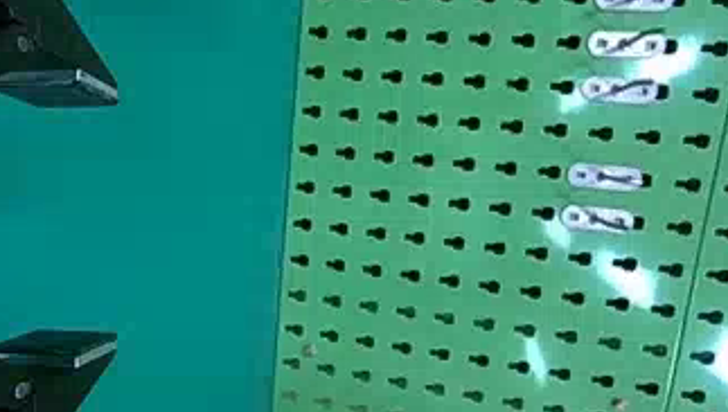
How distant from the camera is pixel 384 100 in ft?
2.12

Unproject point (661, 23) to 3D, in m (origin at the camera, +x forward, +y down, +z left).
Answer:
(0.589, -0.211, -0.342)

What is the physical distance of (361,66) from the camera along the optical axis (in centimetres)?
64.6

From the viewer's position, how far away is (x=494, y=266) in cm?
64.8

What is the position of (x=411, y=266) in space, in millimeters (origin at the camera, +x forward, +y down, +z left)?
(664, 83, -63)

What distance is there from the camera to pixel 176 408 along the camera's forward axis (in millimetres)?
449

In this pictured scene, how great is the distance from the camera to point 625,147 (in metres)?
0.61

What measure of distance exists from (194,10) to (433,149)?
34.6cm

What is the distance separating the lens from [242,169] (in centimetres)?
53.2

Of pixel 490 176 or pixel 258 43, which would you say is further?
pixel 490 176

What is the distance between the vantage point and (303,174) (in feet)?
2.21

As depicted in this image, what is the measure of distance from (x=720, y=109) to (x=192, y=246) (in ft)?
1.99

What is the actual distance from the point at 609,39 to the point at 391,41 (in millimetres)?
258

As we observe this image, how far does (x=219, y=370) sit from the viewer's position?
0.53 metres

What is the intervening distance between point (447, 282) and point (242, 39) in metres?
0.41

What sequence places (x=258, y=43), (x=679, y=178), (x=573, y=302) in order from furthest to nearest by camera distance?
1. (x=573, y=302)
2. (x=679, y=178)
3. (x=258, y=43)

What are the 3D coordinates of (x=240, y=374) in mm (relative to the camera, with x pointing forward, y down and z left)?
(587, 210, 154)

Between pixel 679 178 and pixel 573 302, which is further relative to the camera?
pixel 573 302

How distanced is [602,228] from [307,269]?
385mm

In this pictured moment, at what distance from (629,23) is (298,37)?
0.40 m

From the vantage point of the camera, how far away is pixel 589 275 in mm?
632

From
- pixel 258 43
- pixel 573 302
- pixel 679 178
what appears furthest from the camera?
pixel 573 302

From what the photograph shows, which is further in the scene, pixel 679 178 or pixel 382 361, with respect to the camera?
pixel 382 361
